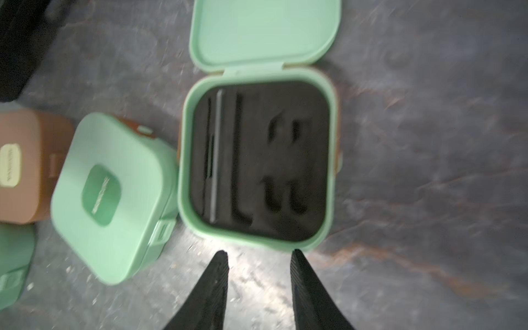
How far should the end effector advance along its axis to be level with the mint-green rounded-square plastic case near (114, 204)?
Around 2.1 in forward.
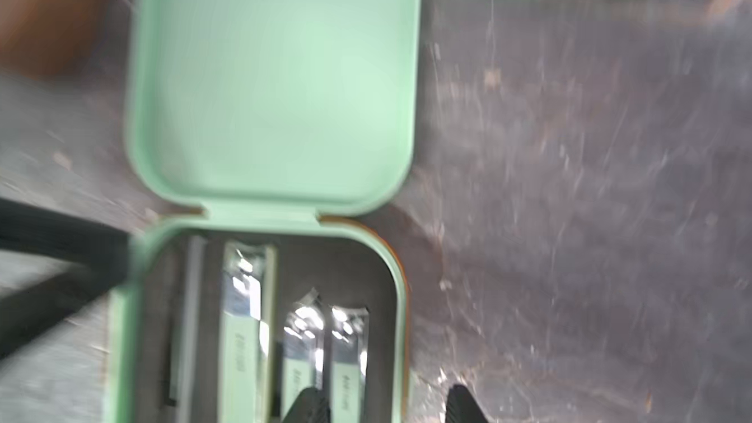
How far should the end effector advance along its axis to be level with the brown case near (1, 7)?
Around 3.7 in forward.
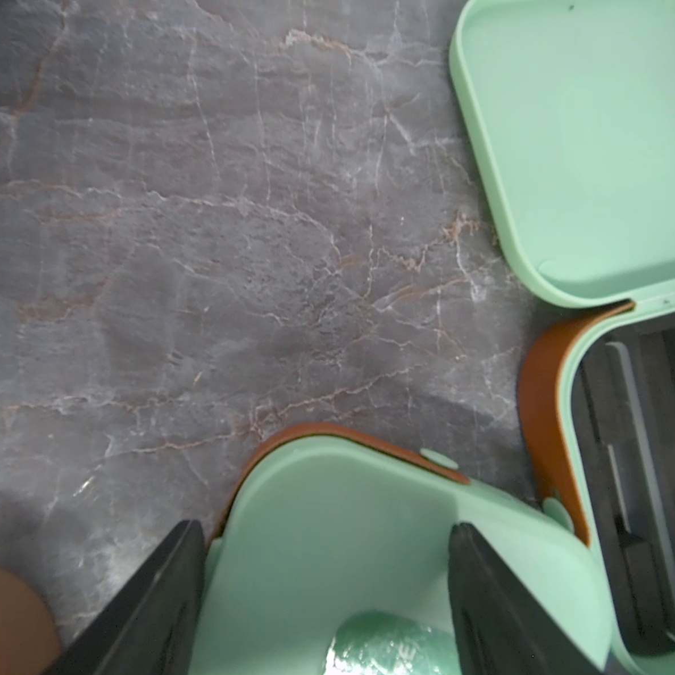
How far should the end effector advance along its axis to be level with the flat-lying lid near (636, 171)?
Around 2.9 in forward.
